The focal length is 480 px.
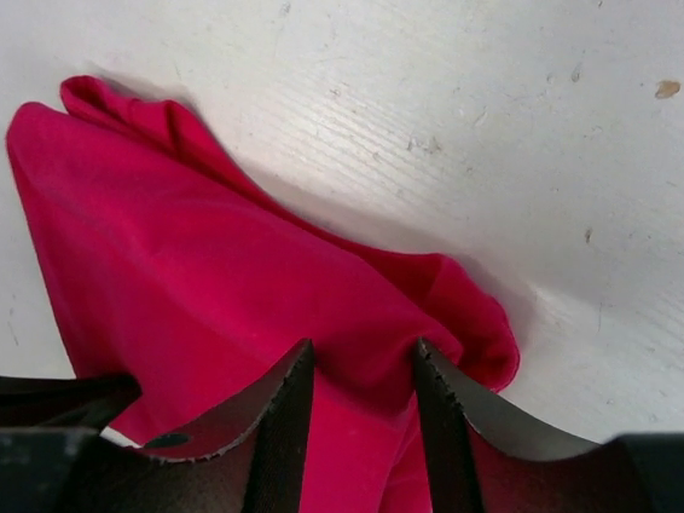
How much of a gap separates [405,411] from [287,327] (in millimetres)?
50

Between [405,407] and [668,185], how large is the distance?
0.106 m

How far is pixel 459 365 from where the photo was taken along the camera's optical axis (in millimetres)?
171

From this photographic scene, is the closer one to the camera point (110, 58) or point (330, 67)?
point (330, 67)

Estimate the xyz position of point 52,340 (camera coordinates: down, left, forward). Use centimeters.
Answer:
(6.5, 22.3, 37.3)

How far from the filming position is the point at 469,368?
0.170 meters

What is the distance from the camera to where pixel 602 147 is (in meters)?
0.139

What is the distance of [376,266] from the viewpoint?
18.8 cm

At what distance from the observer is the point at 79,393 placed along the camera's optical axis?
27.7 centimetres

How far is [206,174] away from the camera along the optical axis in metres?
0.211

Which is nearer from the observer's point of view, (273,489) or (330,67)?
(273,489)

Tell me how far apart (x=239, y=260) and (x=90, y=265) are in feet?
0.384

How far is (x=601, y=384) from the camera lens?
165mm

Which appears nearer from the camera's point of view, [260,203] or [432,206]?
[432,206]

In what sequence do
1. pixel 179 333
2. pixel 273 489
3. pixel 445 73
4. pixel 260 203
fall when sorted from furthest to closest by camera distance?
pixel 179 333 → pixel 260 203 → pixel 445 73 → pixel 273 489

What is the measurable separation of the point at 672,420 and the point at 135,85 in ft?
0.848

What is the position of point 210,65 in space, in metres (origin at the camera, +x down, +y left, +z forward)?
(-0.077, 0.053, 0.199)

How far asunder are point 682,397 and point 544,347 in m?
0.047

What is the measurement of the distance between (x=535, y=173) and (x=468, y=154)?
23 mm

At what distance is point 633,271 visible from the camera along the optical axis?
146 millimetres

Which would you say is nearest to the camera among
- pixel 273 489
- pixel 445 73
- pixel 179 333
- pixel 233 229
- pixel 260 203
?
pixel 273 489

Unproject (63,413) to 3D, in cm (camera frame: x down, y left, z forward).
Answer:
(8.6, 15.3, 26.5)

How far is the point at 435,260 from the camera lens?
176 millimetres
